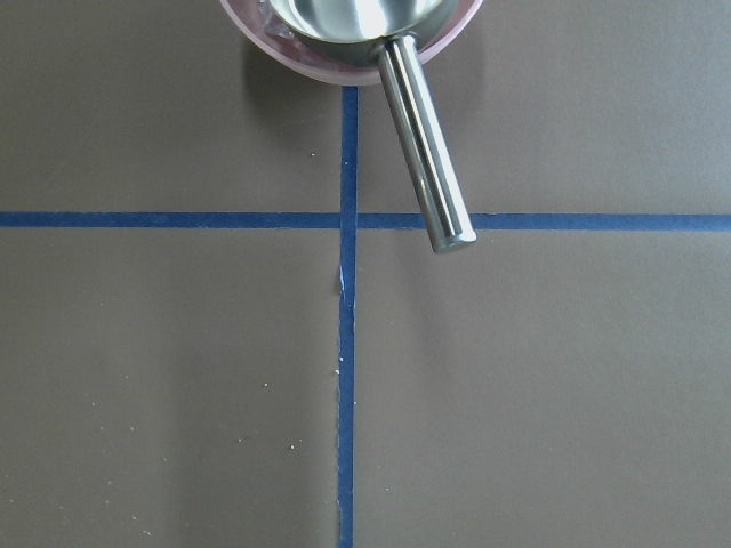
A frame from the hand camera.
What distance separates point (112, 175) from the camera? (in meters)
Roughly 0.339 m.

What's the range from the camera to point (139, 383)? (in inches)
Maybe 13.4 in.

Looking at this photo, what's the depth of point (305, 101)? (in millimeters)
Looks like 334 mm.

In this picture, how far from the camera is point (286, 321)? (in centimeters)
Maybe 33.6 cm.

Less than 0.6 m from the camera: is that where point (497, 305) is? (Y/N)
Y.

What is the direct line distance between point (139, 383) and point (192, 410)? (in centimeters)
roughly 3.8 cm

